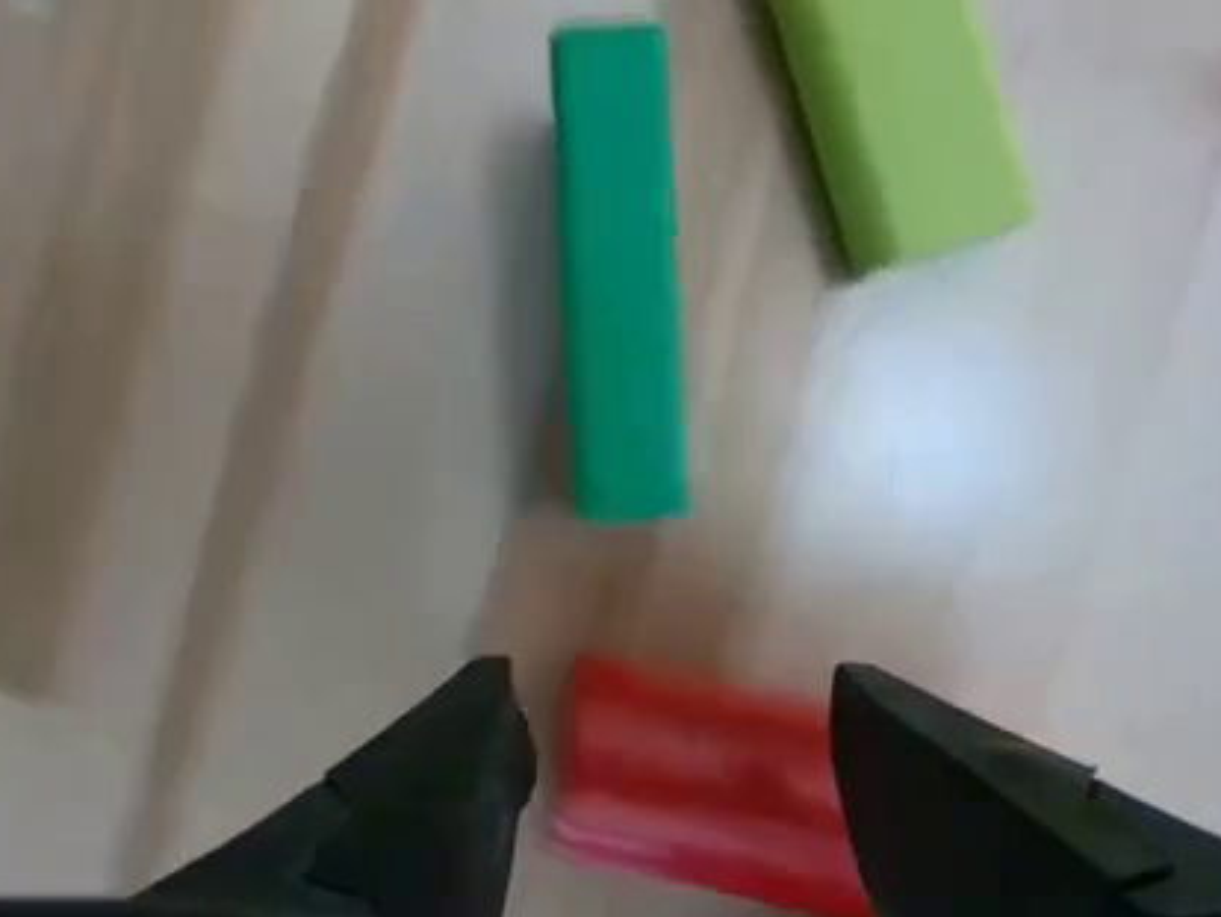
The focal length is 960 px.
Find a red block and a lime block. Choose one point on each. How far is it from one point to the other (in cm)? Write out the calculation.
Red block: at (700, 773), depth ≈ 13.0 cm
Lime block: at (901, 122), depth ≈ 13.1 cm
Gap across the image ≈ 9.4 cm
Depth gap = 13.1 - 13.0 = 0.1 cm
Total distance = √(gap across the image² + depth gap²) = √(9.4² + 0.1²) = 9.4 cm
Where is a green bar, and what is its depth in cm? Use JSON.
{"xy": [620, 269], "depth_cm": 12.0}
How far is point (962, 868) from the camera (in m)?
0.075
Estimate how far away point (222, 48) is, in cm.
14.2
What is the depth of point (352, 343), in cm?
14.6
